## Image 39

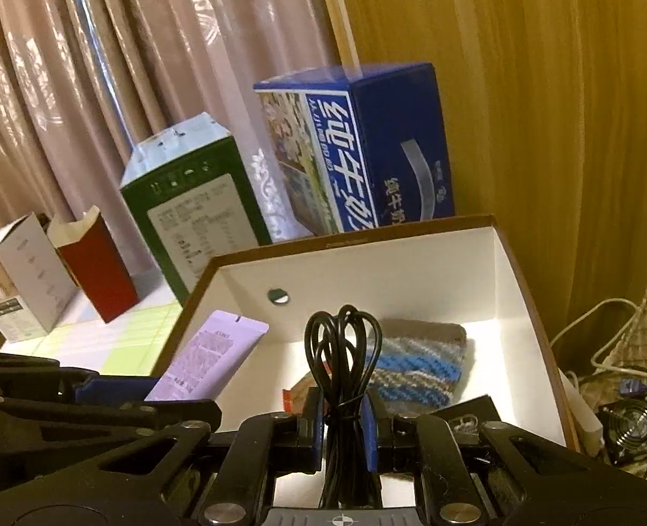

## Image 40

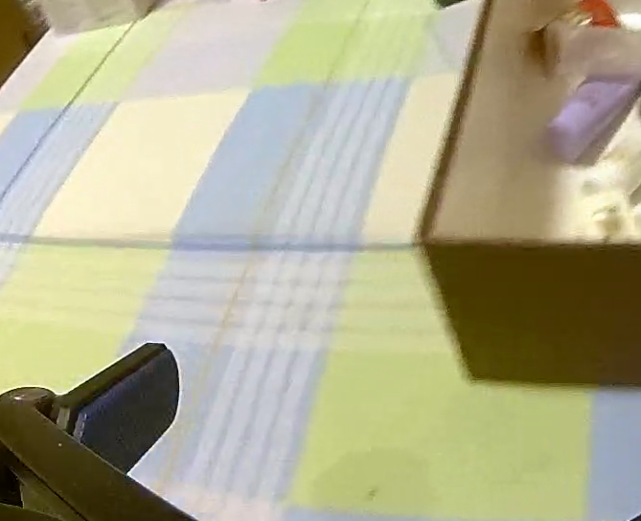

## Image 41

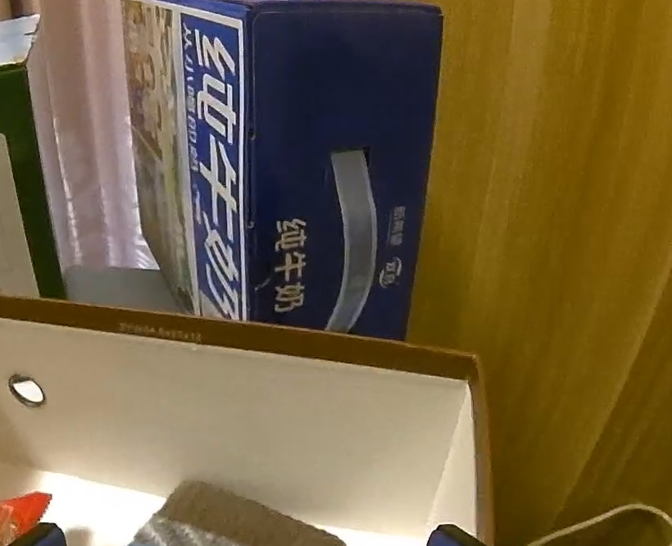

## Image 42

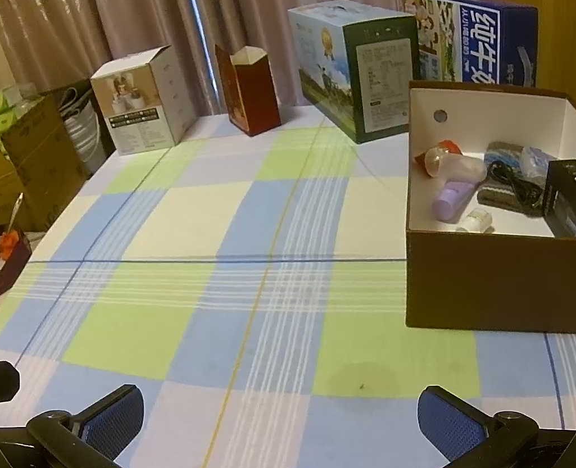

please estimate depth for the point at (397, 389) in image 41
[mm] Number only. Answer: 224
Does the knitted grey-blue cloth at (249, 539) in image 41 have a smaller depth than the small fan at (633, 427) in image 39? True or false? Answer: True
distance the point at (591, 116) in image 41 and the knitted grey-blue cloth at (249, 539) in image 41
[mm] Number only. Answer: 350
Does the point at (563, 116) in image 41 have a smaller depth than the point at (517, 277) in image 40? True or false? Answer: False
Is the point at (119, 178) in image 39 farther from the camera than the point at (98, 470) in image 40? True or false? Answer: True
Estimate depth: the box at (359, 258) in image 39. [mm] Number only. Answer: 327
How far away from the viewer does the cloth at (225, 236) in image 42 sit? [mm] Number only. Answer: 540
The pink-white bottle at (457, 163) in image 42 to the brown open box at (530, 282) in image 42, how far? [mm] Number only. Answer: 248
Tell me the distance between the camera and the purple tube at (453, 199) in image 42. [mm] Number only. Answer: 472
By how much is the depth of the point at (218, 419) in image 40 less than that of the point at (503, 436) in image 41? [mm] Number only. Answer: 145
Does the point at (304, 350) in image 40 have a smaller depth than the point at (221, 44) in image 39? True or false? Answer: True
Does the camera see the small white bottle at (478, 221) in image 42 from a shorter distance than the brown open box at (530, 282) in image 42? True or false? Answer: False
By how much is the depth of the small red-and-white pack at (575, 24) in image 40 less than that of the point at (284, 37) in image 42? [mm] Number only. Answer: 1024
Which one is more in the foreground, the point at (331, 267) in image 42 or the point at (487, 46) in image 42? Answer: point at (331, 267) in image 42
